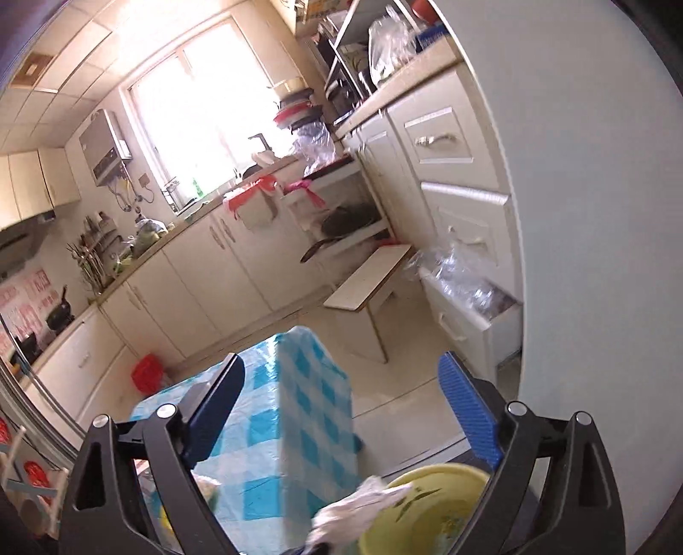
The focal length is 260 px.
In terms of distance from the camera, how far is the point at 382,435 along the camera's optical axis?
0.66 meters

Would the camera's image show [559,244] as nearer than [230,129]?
Yes

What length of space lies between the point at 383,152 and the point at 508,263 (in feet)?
1.71

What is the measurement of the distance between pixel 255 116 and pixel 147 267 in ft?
4.03

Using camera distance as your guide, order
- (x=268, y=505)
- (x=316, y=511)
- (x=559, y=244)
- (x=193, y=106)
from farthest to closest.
1. (x=193, y=106)
2. (x=316, y=511)
3. (x=268, y=505)
4. (x=559, y=244)

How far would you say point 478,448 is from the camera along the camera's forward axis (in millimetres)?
66

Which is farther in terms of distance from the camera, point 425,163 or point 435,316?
point 435,316

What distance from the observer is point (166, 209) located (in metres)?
1.57

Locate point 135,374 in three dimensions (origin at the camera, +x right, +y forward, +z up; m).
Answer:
(-1.339, 1.245, -0.570)

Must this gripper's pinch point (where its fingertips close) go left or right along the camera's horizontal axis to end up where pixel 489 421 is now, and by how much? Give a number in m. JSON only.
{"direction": "right", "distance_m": 0.044}

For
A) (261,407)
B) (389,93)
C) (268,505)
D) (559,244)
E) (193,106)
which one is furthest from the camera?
(193,106)

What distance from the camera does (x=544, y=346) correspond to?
194mm

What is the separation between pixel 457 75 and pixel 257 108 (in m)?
1.71

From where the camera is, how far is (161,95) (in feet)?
4.18

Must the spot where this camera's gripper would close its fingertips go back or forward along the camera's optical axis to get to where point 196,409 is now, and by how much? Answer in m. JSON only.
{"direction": "back", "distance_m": 0.061}

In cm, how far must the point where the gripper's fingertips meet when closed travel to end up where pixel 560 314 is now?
18.0

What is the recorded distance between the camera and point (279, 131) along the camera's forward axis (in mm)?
1555

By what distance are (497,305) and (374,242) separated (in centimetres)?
73.4

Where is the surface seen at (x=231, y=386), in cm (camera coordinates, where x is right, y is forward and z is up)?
(-4.3, 9.2, -3.9)

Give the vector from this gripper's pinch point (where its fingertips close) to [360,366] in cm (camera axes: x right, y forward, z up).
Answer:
(6.7, 81.1, -25.7)

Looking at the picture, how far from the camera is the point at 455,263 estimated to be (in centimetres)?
57.5

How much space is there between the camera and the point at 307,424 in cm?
39.0

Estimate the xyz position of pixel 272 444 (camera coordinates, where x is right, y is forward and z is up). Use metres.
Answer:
(-0.085, 0.276, -0.197)

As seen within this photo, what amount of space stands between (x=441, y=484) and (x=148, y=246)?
1.65 meters

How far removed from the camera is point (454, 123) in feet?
1.15

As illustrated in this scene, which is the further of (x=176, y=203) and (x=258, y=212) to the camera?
(x=176, y=203)

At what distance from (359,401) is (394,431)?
0.585 ft
